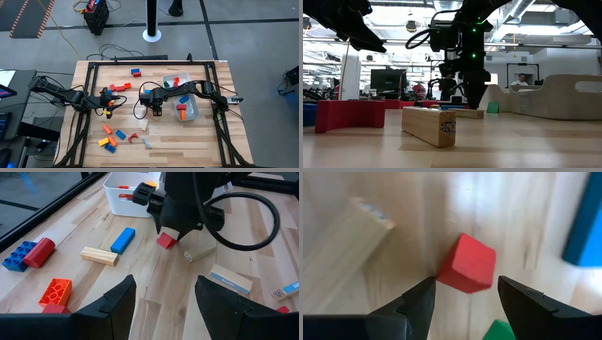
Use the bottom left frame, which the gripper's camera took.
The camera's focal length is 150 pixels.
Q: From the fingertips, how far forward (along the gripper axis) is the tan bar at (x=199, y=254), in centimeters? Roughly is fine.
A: About 21 centimeters
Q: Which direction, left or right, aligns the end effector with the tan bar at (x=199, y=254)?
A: Right
